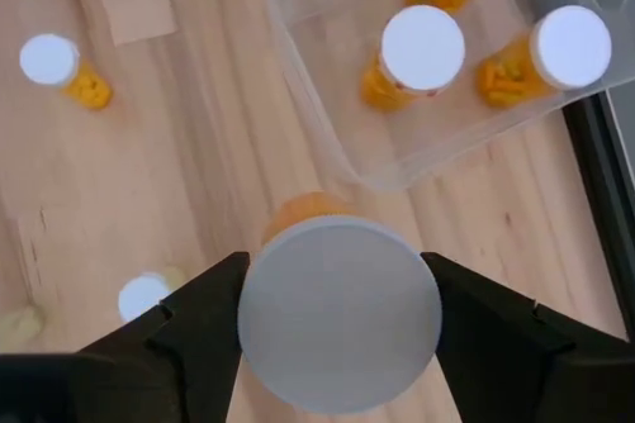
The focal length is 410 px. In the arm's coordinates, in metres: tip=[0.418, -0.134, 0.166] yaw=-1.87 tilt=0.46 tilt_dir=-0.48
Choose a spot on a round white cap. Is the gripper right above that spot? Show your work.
Round white cap: pixel (341, 303)
Where the gripper would land: (342, 267)
Gap right in the picture: about -0.005 m
Gap up in the picture: about -0.006 m
Picture right, in the arm's axes = (cos(yaw), sin(yaw)) = (cos(-1.87), sin(-1.87)) = (-0.295, -0.956)
Picture up, in the arm's axes = (-sin(yaw), cos(yaw)) = (0.956, -0.295)
Move = gap right * picture right + gap up * picture up = -0.005 * (-0.295, -0.956) + (-0.006) * (0.956, -0.295) = (-0.004, 0.007) m
Goal = tip + move = (0.418, -0.134) + (-0.004, 0.007) = (0.414, -0.127) m
Distance to move = sqrt((-0.004)^2 + 0.007^2) = 0.008 m
Lined up (within 0.02 m)? 0.008 < 0.02, so yes
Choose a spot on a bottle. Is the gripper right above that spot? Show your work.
Bottle: pixel (554, 61)
Where the gripper would land: (342, 267)
Gap right in the picture: about 0.135 m
Gap up in the picture: about 0.103 m
Picture right, in the arm's axes = (cos(yaw), sin(yaw)) = (cos(-1.87), sin(-1.87)) = (-0.295, -0.956)
Picture up, in the arm's axes = (-sin(yaw), cos(yaw)) = (0.956, -0.295)
Move = gap right * picture right + gap up * picture up = 0.135 * (-0.295, -0.956) + 0.103 * (0.956, -0.295) = (0.059, -0.159) m
Goal = tip + move = (0.418, -0.134) + (0.059, -0.159) = (0.477, -0.293) m
Distance to move = sqrt(0.059^2 + (-0.159)^2) = 0.170 m
Lined up (within 0.02 m)? 0.170 >= 0.02, so no
